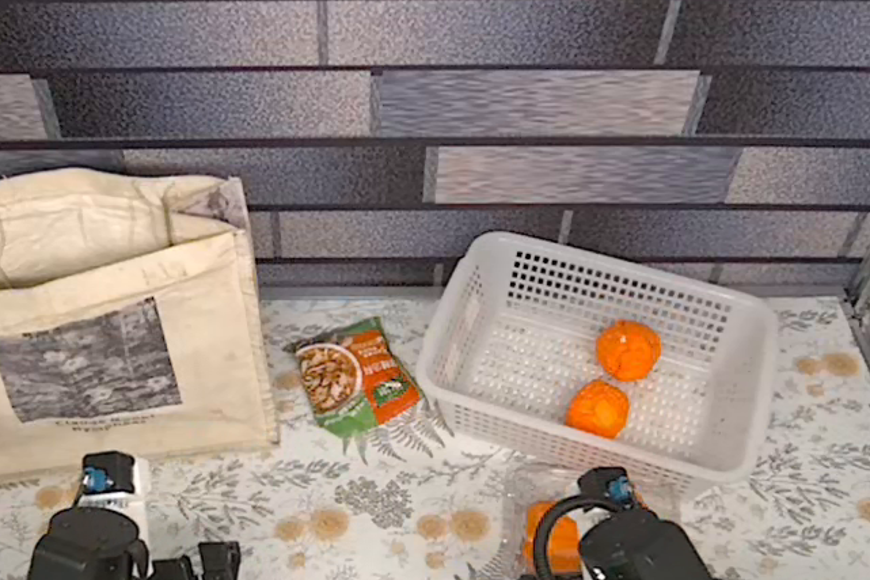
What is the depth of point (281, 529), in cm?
102.5
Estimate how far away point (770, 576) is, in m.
0.99
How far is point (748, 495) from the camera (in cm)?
105.3
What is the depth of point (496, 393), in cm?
113.8
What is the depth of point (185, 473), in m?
1.07
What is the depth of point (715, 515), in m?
1.04
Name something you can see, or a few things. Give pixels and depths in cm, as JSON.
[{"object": "green red snack packet", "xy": [364, 394], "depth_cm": 112.6}, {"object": "white plastic mesh basket", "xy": [701, 416], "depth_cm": 111.5}]
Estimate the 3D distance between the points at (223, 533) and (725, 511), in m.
0.53
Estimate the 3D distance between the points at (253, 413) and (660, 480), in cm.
43.4
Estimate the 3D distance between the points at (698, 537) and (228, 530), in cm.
48.6
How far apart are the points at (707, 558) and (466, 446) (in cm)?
27.4
